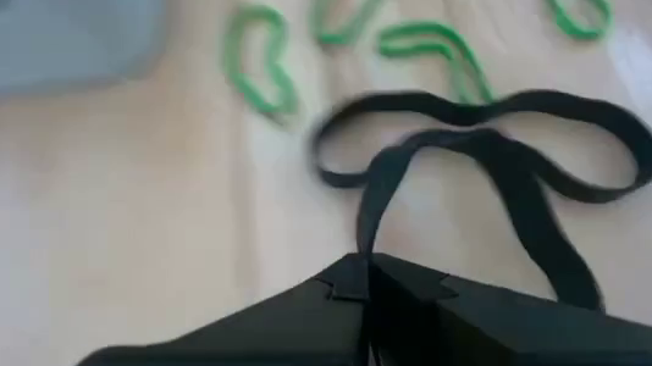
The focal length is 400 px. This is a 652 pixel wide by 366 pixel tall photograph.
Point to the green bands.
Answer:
(259, 56)

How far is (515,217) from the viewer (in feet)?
0.57

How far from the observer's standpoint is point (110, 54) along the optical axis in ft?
0.66

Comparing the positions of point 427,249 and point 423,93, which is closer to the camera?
point 427,249

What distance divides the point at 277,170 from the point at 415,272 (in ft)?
0.41

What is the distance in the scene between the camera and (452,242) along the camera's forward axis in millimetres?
173

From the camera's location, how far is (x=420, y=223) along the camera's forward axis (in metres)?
0.18

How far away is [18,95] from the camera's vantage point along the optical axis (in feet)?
0.73

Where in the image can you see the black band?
(506, 159)

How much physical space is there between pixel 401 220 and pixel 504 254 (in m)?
0.05

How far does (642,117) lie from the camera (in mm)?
187

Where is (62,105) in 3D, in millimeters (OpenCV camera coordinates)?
(-150, -44, 225)

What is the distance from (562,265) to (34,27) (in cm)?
25.2

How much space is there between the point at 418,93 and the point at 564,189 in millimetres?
81

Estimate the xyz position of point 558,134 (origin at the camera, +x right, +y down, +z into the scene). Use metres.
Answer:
(0.110, -0.023, 0.188)

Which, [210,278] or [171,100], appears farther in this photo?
[171,100]

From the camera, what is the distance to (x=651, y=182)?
0.17 m

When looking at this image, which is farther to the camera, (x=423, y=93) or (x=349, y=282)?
(x=423, y=93)

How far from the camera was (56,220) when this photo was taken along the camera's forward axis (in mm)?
197
